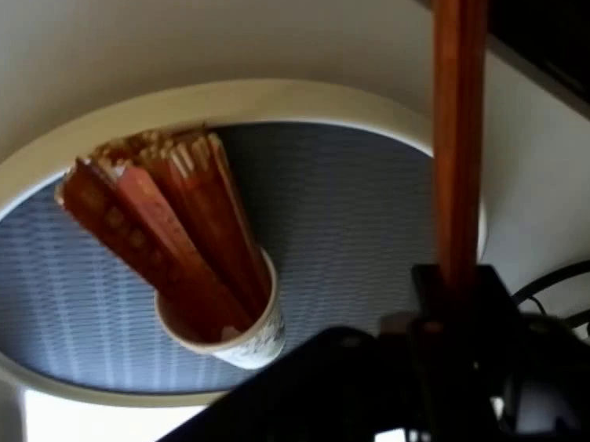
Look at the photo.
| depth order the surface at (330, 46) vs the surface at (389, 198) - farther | the surface at (389, 198) |
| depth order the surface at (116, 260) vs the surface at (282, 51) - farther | the surface at (116, 260) |
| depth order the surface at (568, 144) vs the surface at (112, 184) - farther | the surface at (568, 144) |
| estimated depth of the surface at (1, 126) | 36.5 centimetres |
